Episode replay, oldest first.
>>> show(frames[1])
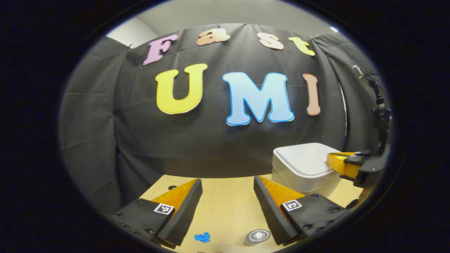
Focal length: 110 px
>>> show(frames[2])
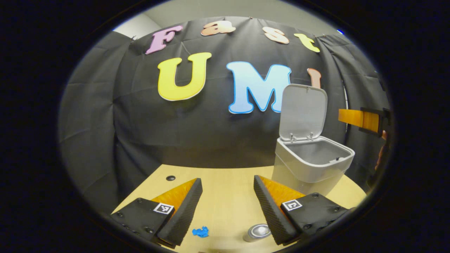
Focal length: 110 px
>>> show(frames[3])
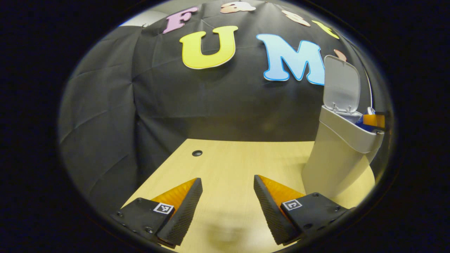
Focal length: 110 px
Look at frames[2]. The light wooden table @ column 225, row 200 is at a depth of 38.2 centimetres.
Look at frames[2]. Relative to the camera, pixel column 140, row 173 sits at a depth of 62.7 centimetres.
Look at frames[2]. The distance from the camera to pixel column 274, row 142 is 57.1 centimetres.
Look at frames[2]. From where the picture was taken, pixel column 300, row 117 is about 29.5 centimetres away.
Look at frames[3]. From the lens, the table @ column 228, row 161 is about 48.3 centimetres away.
